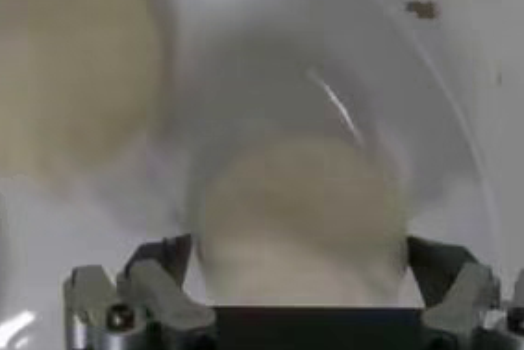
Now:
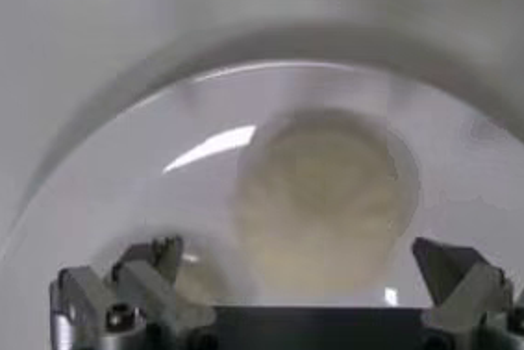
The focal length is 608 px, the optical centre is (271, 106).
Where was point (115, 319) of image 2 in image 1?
on the gripper
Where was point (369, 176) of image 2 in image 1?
[110, 13]
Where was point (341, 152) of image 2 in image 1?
out of view
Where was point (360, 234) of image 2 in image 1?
[119, 89]
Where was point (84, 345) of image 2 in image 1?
on the gripper
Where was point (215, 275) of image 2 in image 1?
out of view
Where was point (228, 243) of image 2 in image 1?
out of view
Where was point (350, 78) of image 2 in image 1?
out of view
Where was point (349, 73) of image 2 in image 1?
out of view
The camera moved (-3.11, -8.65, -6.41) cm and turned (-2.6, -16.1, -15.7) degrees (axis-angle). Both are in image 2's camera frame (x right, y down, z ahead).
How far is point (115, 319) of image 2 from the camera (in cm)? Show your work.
In image 1: it moves with the camera, so can't triangulate
Estimated depth ≈ 14.5 cm
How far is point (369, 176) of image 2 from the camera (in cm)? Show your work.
In image 1: (110, 13)
Lens distortion: small
Corrected for the turn = (110, 13) rotated by (2.6, 16.1, 15.7) degrees = (316, -29)
Disparity in y = -29 - 176 = -205 px
Pixels from centre = -29 - 106 = -135 px
Depth = (focal length * move down - pixels from centre * move ahead) / disparity = (608 * (-8.65) - (-135) * (-6.41)) / (-205) = (-5259.2 - 865.35) / (-205) = -6124.55 / (-205) = 29.9 cm
